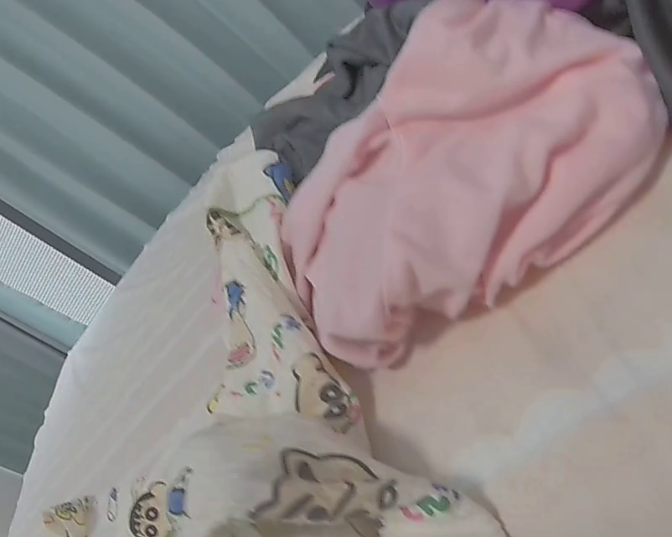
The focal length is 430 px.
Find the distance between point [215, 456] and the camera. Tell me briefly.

Around 12.2 centimetres.

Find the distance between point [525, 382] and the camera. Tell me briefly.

Around 14.0 centimetres.

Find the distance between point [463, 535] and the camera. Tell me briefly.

Around 11.0 centimetres.

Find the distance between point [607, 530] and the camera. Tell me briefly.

Around 8.8 centimetres.

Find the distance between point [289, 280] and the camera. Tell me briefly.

Around 22.9 centimetres.

